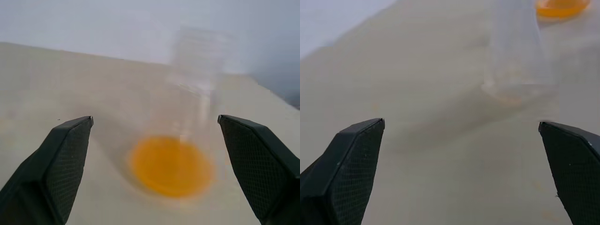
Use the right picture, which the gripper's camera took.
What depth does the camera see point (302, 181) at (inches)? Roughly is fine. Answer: 2 in
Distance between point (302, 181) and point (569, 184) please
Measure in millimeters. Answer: 81 mm
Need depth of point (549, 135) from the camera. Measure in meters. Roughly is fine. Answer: 0.09 m
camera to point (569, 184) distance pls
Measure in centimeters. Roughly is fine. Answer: 8 cm
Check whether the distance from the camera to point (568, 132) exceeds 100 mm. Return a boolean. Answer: False
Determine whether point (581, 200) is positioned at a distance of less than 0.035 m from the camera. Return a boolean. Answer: False
